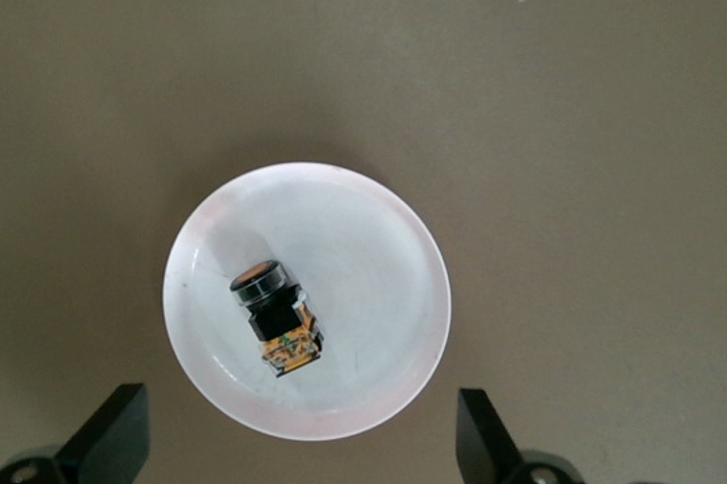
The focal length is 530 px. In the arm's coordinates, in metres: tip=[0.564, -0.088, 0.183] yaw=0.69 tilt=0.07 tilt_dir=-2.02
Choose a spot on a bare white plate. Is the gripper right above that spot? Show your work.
Bare white plate: pixel (364, 260)
Spot straight below the gripper: (339, 260)
Gap right in the image ≈ 0.016 m
Gap up in the image ≈ -0.001 m
Image right, in the arm's axes = (cos(yaw), sin(yaw)) = (cos(0.69), sin(0.69)) = (0.771, 0.637)
Image up, in the arm's axes = (-sin(yaw), cos(yaw)) = (-0.637, 0.771)
Move = gap right × image right + gap up × image up = 0.016 × (0.771, 0.637) + (-0.001) × (-0.637, 0.771) = (0.013, 0.009) m
Goal = tip + move = (0.564, -0.088) + (0.013, 0.009) = (0.577, -0.079) m
Distance to move = √(0.013² + 0.009²) = 0.016 m
Lined up (within 0.02 m)? 0.016 < 0.02, so yes
